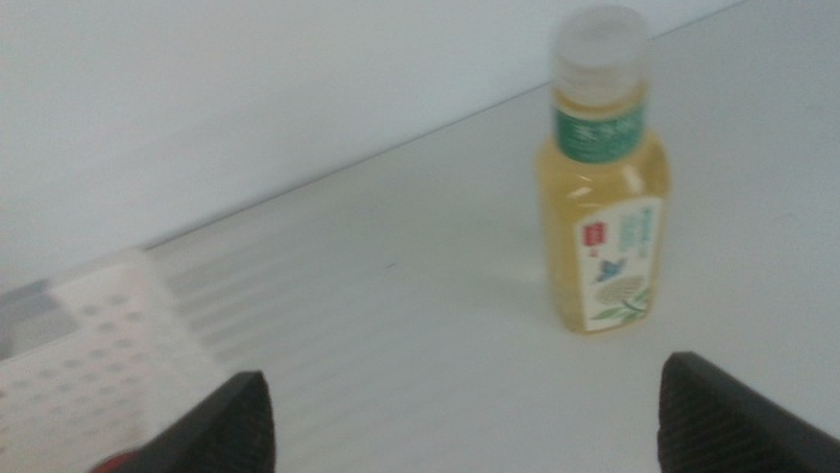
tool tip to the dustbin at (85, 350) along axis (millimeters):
225
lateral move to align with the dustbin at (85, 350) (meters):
left 0.216
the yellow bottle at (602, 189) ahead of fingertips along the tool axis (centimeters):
18.4
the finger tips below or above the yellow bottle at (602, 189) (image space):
below
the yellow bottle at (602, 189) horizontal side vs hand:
right
